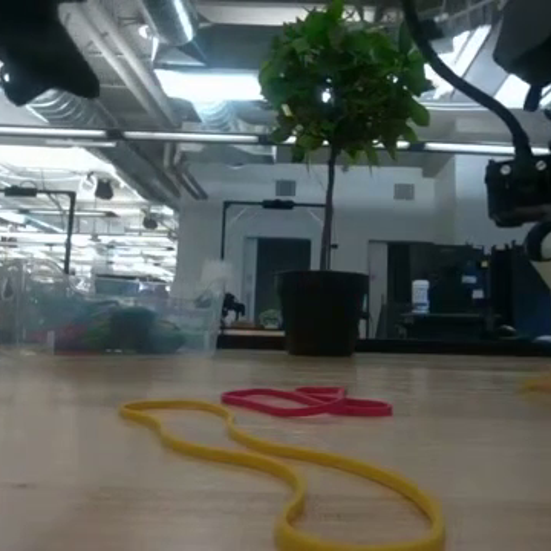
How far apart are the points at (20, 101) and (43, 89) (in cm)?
2.5
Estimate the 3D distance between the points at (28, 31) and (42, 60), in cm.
2.2
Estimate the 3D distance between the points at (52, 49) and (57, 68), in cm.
1.3
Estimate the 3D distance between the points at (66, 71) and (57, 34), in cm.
2.9
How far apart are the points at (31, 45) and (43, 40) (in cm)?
1.1
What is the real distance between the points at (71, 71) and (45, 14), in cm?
4.5
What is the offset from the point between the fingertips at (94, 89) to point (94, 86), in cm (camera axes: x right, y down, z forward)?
0.3, 0.0, -0.6
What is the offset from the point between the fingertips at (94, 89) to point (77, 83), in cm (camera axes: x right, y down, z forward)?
-0.9, -0.2, -0.9
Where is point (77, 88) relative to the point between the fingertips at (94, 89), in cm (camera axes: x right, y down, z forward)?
-1.3, -0.1, 0.0
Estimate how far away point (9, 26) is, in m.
0.36
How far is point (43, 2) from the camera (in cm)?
37.5
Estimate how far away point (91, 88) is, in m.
0.39
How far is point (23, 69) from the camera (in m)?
0.40
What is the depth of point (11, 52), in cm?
39.5
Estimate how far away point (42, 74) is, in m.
0.40
